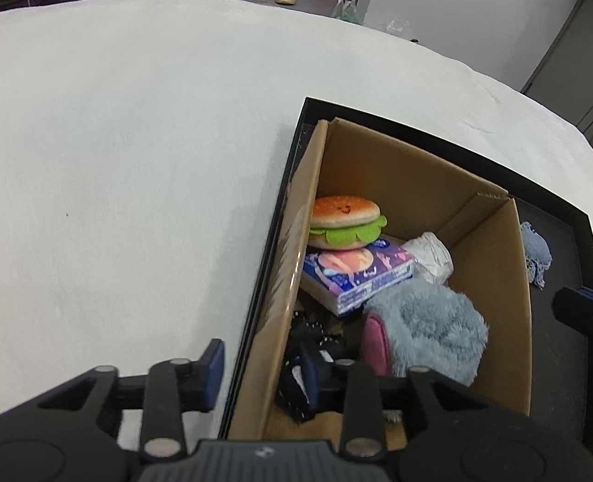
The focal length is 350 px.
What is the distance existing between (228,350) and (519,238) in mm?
210

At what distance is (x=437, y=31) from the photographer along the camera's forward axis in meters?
1.22

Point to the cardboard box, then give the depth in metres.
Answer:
(494, 281), 0.211 metres

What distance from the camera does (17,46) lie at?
0.37m

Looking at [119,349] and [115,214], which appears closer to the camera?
[119,349]

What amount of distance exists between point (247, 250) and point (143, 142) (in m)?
0.15

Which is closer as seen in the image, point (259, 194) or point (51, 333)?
point (51, 333)

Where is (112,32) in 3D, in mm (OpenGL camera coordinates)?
(-269, 329, -403)

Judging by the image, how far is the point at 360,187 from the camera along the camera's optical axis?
23.9cm

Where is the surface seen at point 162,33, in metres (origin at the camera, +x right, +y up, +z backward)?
(-0.185, 0.307, -0.410)

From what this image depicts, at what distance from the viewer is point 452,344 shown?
17.3cm

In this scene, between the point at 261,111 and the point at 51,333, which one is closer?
the point at 51,333

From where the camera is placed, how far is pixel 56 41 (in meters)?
0.38

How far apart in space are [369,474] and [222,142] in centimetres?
30.5

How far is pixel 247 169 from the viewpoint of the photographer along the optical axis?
0.30 metres

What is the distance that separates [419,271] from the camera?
236 mm

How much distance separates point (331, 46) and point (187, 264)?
1.317ft

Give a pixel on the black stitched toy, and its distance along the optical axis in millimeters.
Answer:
(293, 391), 185 millimeters

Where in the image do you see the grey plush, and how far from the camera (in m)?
(430, 326), 0.180 m

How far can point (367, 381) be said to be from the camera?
0.292ft
